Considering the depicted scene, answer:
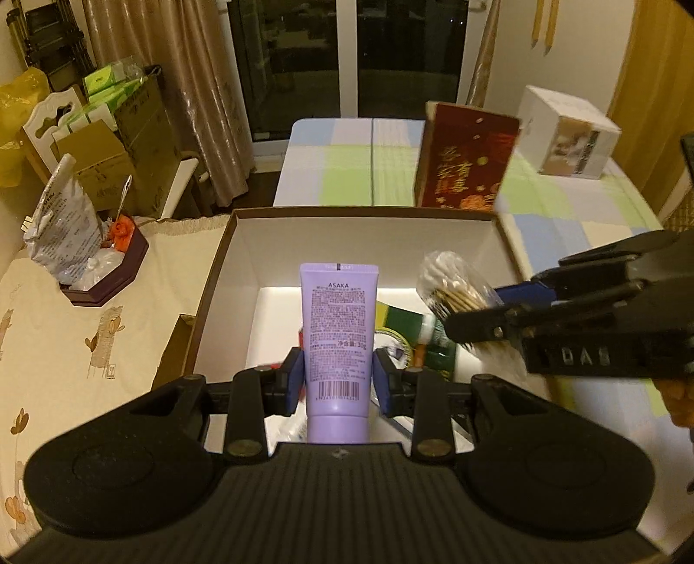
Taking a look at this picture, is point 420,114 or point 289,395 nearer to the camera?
point 289,395

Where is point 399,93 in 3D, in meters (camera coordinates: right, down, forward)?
(0.317, -1.012, 1.563)

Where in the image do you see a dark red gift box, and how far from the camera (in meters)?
(466,161), 0.353 meters

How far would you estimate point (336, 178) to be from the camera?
0.496m

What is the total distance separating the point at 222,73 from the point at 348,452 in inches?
65.39

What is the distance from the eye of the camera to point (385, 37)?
1306mm

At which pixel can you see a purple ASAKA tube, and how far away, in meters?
(338, 330), 0.137 meters

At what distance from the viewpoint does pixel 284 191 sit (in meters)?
0.480

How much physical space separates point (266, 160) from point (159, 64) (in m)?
0.876

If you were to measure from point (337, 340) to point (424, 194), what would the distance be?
1.047ft

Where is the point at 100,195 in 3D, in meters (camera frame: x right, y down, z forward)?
(-0.772, -0.265, 0.802)

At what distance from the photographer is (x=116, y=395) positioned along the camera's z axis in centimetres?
55.3

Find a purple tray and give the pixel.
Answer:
(107,278)

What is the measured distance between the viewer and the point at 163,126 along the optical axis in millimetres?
1001

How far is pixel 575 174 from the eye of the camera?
514 mm

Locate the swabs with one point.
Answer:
(452, 282)

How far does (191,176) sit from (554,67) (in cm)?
137.9

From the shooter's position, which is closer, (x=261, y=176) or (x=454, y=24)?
(x=454, y=24)

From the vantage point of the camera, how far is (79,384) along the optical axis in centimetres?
56.1

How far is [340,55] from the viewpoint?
1.348 meters

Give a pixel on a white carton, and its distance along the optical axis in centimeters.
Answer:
[567,135], 44.2 centimeters

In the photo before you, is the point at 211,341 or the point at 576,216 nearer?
the point at 211,341
